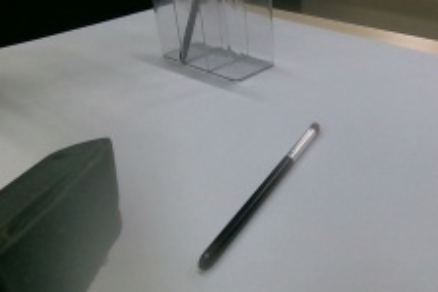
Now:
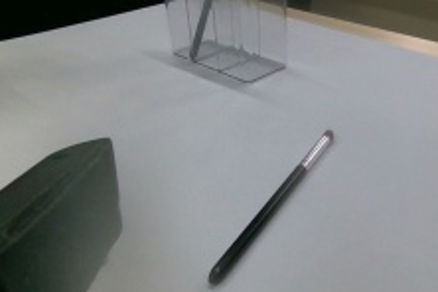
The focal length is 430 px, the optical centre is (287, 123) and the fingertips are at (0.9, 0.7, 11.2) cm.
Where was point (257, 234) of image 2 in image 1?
[245, 222]
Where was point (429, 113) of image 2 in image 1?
[415, 105]
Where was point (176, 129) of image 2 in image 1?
[167, 127]
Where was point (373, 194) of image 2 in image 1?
[359, 182]
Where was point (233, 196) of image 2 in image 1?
[222, 188]
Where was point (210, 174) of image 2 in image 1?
[200, 168]
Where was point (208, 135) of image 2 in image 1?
[198, 132]
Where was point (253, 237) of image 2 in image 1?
[241, 225]
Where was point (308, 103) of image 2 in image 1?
[296, 99]
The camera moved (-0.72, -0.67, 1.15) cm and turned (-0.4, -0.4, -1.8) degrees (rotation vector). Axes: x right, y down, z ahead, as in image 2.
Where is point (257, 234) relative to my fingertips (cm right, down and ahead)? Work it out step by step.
In image 1: (245, 222)
Lens distortion: small
Corrected for the turn = (245, 222) rotated by (0.4, 0.4, 1.8) degrees = (245, 217)
Disparity in y = 217 - 234 = -17 px
Pixels from centre = 217 - 123 = 94 px
Depth = (focal length * move down - pixels from centre * move ahead) / disparity = (430 * (-0.67) - 94 * 1.15) / (-17) = (-288.1 - 108.1) / (-17) = -396.2 / (-17) = 23.3 cm
Right of the camera = (x - centre x) * depth / focal length = (257 - 287) * 23.3 / 430 = -1.6 cm
Down from the camera = (y - centre y) * depth / focal length = (234 - 123) * 23.3 / 430 = 6.0 cm
Offset = (right, down, depth) - fingertips = (-1.6, 6.0, 23.3) - (0.9, 0.7, 11.2) = (-2.5, 5.3, 12.1) cm
If I closed now, would that point be between the fingertips? no
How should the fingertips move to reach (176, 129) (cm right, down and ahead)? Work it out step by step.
In image 1: (167, 127)
Lens distortion: small
Corrected for the turn = (167, 127) rotated by (0.4, 0.4, 1.8) degrees = (170, 120)
Disparity in y = 120 - 129 = -9 px, too small to triangulate
Estimated depth ≈ 34.1 cm
Right of the camera = (x - centre x) * depth / focal length = (176 - 287) * 34.1 / 430 = -8.8 cm
Down from the camera = (y - centre y) * depth / focal length = (129 - 123) * 34.1 / 430 = 0.5 cm
Offset = (right, down, depth) - fingertips = (-8.8, 0.5, 34.1) - (0.9, 0.7, 11.2) = (-9.7, -0.2, 22.9) cm
If I closed now, would that point be between the fingertips? no
